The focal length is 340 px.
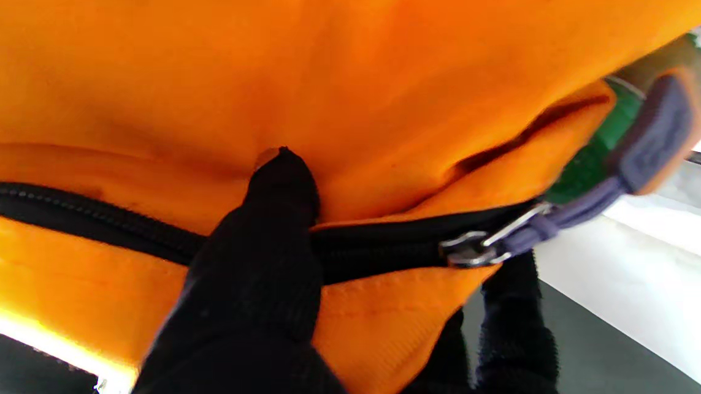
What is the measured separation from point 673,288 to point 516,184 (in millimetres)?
544

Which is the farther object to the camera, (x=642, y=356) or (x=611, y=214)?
(x=611, y=214)

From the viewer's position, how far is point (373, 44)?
0.101 metres

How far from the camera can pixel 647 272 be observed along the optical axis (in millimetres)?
472

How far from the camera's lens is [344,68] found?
105 mm

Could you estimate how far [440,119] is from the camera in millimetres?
96

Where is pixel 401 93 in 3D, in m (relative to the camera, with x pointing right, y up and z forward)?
(0.015, 0.031, 0.101)

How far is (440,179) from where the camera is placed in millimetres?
96

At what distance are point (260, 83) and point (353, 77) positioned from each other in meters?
0.031

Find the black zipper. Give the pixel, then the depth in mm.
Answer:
[387,250], 91 mm

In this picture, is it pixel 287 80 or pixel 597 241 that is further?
pixel 597 241

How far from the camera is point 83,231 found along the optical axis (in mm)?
96

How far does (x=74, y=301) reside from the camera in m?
0.091

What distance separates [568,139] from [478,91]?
2.6cm

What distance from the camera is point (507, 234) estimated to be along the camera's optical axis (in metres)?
0.089

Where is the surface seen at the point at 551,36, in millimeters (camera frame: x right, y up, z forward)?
(49, 39, 83)

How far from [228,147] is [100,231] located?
0.151 ft

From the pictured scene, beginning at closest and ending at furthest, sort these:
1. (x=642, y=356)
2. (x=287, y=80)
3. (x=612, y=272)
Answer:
(x=287, y=80)
(x=642, y=356)
(x=612, y=272)
